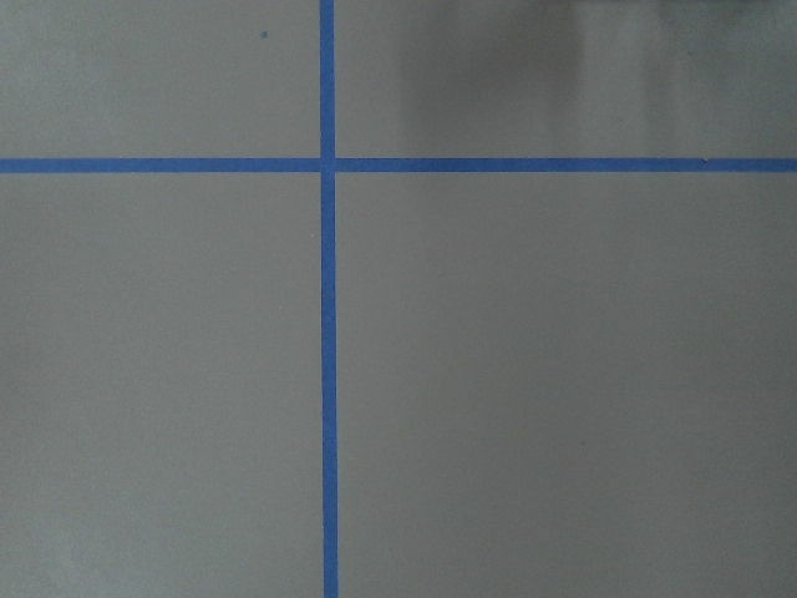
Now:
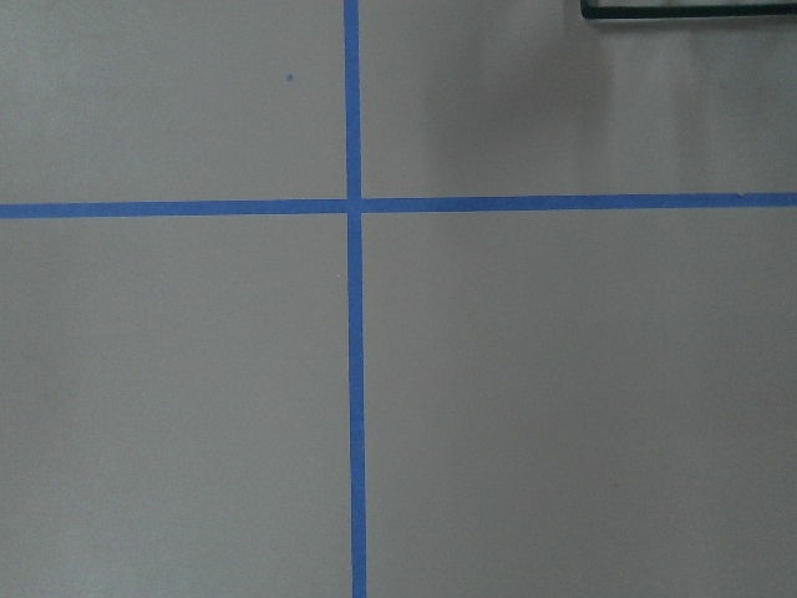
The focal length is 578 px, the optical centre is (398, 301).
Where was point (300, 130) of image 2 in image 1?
[274, 88]
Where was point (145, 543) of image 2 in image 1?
[116, 500]
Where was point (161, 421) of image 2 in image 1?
[132, 379]
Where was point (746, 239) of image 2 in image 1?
[711, 203]
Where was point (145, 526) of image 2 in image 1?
[116, 483]
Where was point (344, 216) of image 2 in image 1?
[317, 175]
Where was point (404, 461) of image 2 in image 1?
[376, 418]
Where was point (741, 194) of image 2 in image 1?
[707, 159]
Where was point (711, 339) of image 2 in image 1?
[676, 300]
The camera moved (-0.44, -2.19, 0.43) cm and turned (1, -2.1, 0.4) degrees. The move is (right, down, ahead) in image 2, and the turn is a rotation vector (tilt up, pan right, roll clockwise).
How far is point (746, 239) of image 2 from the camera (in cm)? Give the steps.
Same point in image 1: (711, 203)
Lens distortion: small
Corrected for the turn = (711, 203) rotated by (-1, 2.1, -0.4) degrees = (737, 209)
Disparity in y = 209 - 239 = -30 px
Pixels from centre = 209 - 301 = -92 px
Depth = (focal length * move down - pixels from centre * move ahead) / disparity = (578 * (-2.19) - (-92) * 0.43) / (-30) = (-1265.82 - (-39.56)) / (-30) = -1226.26 / (-30) = 40.9 cm
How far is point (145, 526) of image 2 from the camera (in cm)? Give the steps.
Same point in image 1: (116, 483)
Lens distortion: small
Corrected for the turn = (116, 483) rotated by (-1, 2.1, -0.4) degrees = (142, 493)
Disparity in y = 493 - 526 = -33 px
Pixels from centre = 493 - 301 = 192 px
Depth = (focal length * move down - pixels from centre * move ahead) / disparity = (578 * (-2.19) - 192 * 0.43) / (-33) = (-1265.82 - 82.56) / (-33) = -1348.38 / (-33) = 40.9 cm
